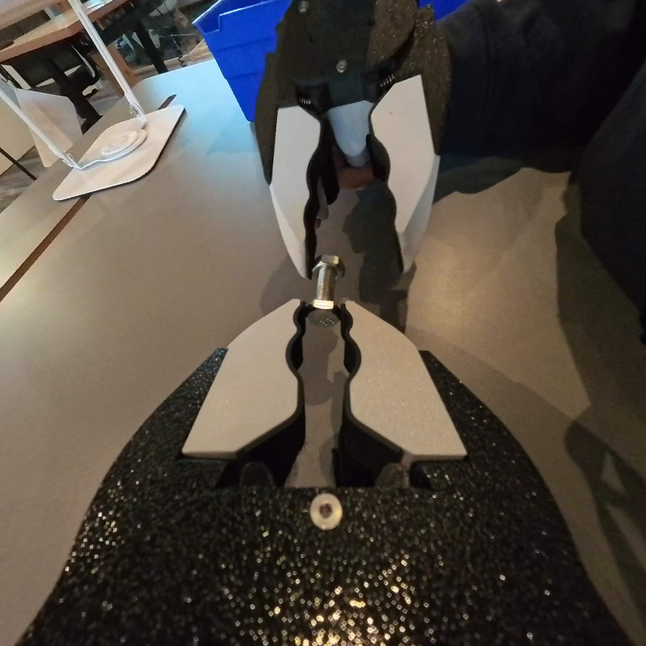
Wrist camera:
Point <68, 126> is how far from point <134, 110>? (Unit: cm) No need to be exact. It's about 235 centimeters.
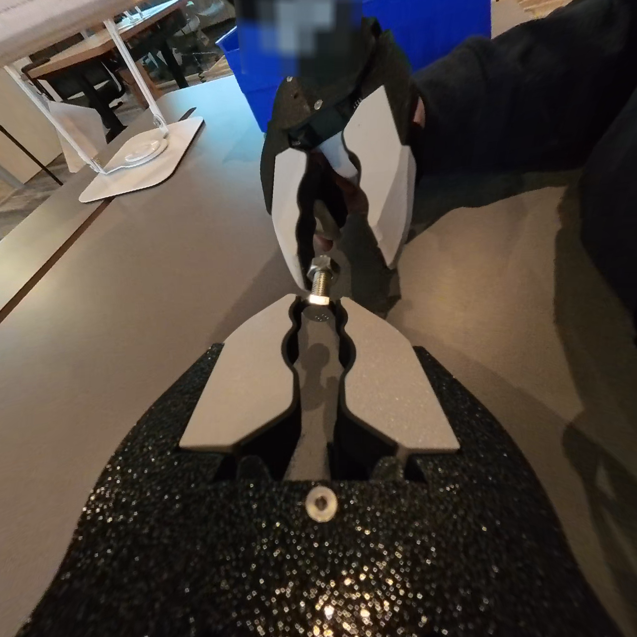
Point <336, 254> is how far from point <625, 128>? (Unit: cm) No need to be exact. It's about 18 centimeters.
